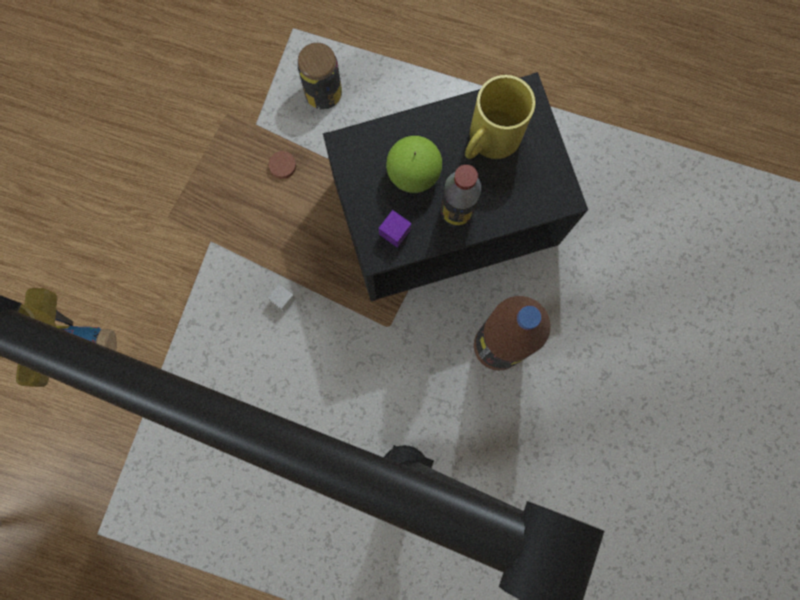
From where this photo was taken, how far away is the jar located at [319, 75]? 1.26 m
So how far away from us is the surface at [537, 250] in this picture? 1.32 m
Camera-to-bottle located at [512, 333] range? 1.04 m
